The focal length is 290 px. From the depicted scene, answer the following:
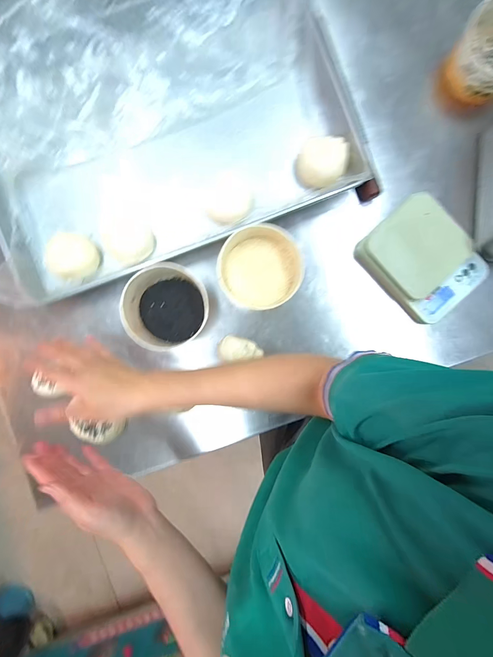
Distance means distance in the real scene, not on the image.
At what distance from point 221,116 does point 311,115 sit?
157mm

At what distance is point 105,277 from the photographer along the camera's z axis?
19.36 inches

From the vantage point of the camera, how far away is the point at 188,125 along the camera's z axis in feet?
1.67

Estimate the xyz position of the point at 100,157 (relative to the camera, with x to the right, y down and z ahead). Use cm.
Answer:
(-25.4, -29.9, 50.7)

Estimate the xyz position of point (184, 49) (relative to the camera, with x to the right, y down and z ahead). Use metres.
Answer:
(-0.104, -0.464, 0.482)

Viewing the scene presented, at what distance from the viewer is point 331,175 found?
1.603 ft

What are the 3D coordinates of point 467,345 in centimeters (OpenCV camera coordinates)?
(40.5, 3.0, 53.3)

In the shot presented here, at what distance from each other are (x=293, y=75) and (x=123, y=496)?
0.69 meters

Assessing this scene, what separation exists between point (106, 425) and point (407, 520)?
0.45 metres

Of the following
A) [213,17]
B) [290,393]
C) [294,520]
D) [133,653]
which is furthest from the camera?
[133,653]

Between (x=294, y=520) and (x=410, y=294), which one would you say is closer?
(x=294, y=520)

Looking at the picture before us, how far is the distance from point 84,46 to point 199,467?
1465 millimetres

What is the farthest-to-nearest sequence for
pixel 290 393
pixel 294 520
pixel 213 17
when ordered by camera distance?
pixel 213 17 → pixel 290 393 → pixel 294 520

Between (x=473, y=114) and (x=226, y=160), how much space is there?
17.57 inches

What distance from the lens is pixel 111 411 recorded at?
0.34 meters

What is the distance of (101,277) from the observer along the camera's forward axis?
0.49 m

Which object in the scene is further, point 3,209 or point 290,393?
point 3,209

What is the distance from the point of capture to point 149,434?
51.2 centimetres

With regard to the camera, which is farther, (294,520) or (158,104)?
(158,104)

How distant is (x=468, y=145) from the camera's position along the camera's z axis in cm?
52.4

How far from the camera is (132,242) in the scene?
50.0 cm

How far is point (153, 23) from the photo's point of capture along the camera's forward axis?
46.5cm

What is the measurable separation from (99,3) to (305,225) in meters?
0.46
